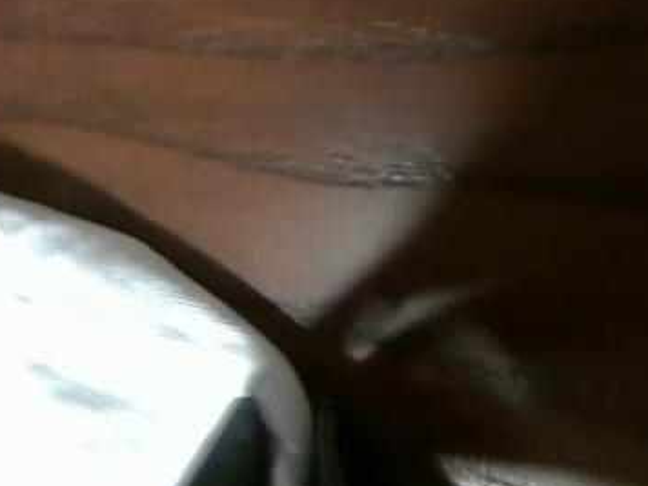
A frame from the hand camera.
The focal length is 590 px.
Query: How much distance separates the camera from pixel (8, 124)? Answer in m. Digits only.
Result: 0.108
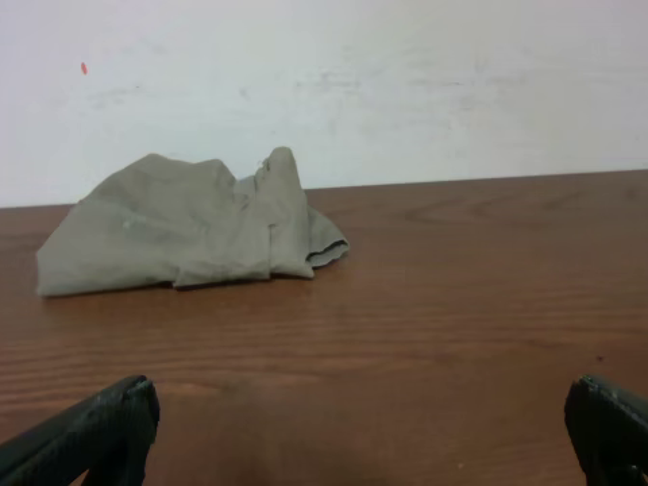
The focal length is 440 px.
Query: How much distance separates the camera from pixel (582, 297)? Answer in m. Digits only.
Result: 0.391
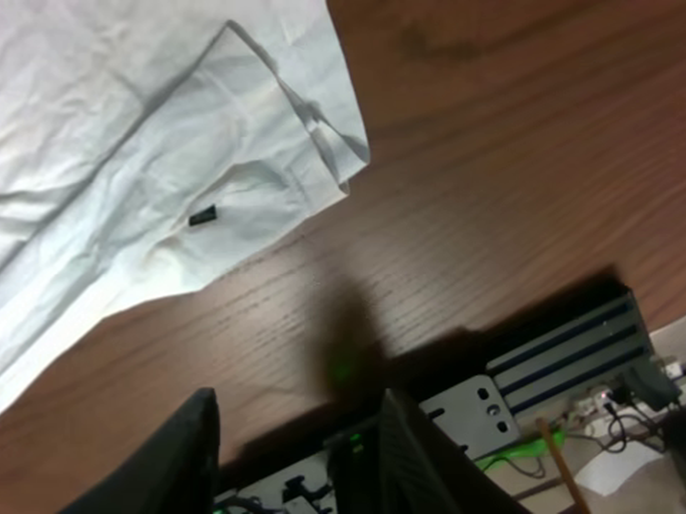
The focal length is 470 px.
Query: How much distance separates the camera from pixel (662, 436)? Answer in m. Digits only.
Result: 1.560
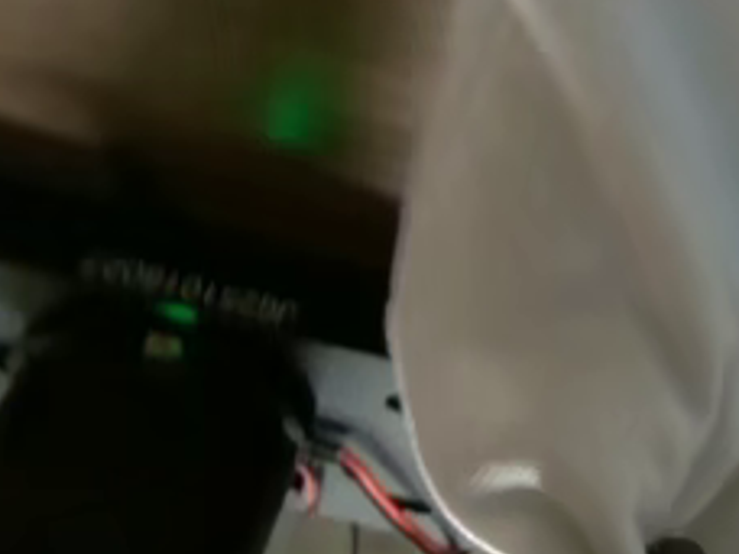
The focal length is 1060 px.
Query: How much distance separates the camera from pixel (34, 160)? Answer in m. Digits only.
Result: 0.257
